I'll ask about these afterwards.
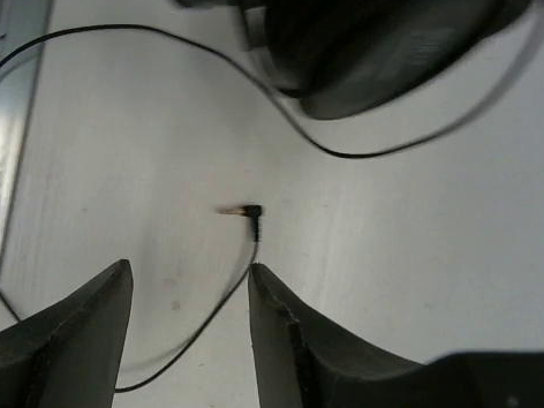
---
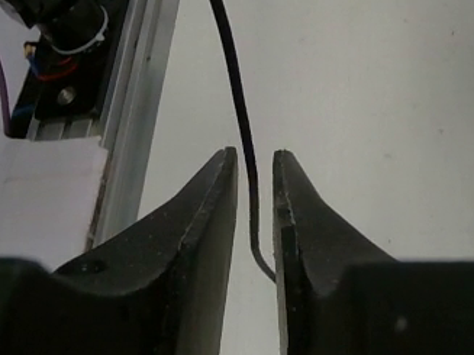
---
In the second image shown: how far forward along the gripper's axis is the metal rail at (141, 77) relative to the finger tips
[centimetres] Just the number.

29.1

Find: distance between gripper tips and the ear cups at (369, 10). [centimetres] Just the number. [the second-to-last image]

9.4

